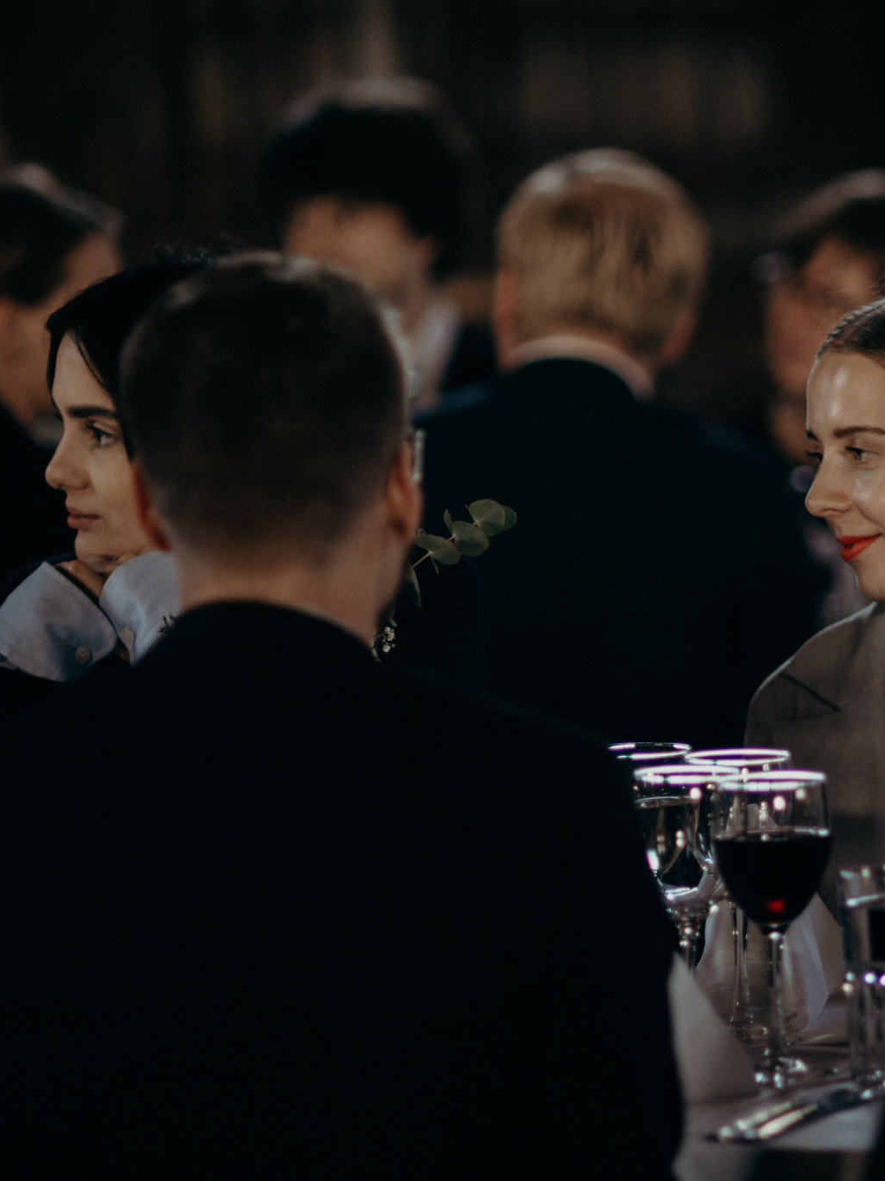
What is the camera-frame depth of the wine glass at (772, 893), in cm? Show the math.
Edges: (764, 772), (796, 1081)
Actual size across the line of sight ≈ 20.2 cm
Size in the image = √((796 - 764)² + (1081 - 772)²) = 311 px
Focal length ≈ 4780 px
Depth = focal length · actual size / size in the image = 4780 · 20.2 / 311 = 310.5 cm
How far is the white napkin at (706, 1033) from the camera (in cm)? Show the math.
Edges: (674, 954), (701, 1104)
Actual size across the line of sight ≈ 9.8 cm
Size in the image = √((701 - 674)² + (1104 - 954)²) = 152 px
Depth = focal length · actual size / size in the image = 4780 · 9.8 / 152 = 308.2 cm
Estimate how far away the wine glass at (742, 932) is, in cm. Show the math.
Edges: (768, 747), (742, 1041)
Actual size across the line of sight ≈ 19.9 cm
Size in the image = √((768 - 742)² + (1041 - 747)²) = 295 px
Depth = focal length · actual size / size in the image = 4780 · 19.9 / 295 = 322.4 cm
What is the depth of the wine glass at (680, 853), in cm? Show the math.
Edges: (717, 766), (688, 966)
Actual size across the line of sight ≈ 13.3 cm
Size in the image = √((717 - 688)² + (966 - 766)²) = 202 px
Depth = focal length · actual size / size in the image = 4780 · 13.3 / 202 = 314.7 cm
